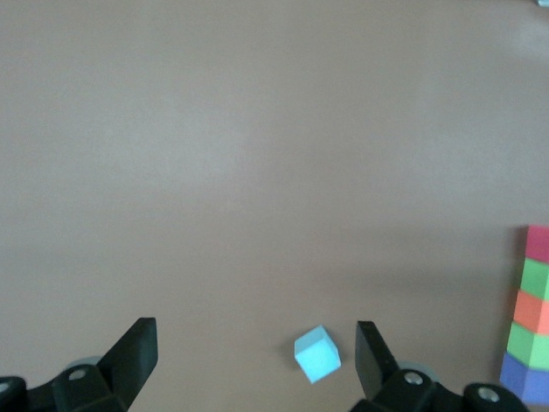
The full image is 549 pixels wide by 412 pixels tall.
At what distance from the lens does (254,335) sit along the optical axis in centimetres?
64.7

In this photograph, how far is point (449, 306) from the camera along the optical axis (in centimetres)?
62.7

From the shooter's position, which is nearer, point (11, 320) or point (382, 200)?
point (382, 200)

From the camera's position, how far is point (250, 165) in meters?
0.629

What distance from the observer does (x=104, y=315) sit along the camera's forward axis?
0.659 m

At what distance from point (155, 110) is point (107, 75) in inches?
4.29

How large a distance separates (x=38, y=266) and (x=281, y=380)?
0.523m

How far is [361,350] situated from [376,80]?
0.567m

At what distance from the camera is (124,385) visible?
123 mm

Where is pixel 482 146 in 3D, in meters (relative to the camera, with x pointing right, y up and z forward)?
(0.378, 0.108, 0.606)

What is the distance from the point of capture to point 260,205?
63.3 cm

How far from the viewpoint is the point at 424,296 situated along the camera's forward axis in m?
0.627

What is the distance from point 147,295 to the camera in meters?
0.653

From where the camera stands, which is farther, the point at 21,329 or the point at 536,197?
the point at 21,329

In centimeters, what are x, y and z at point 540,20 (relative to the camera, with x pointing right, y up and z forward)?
(46.3, 32.3, 58.7)

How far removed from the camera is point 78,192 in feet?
2.121

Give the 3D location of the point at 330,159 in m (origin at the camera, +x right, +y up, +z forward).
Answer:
(0.102, 0.085, 0.621)

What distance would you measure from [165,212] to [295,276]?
10.72 inches

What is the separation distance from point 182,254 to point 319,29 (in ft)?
1.585

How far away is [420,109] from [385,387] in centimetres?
60.0
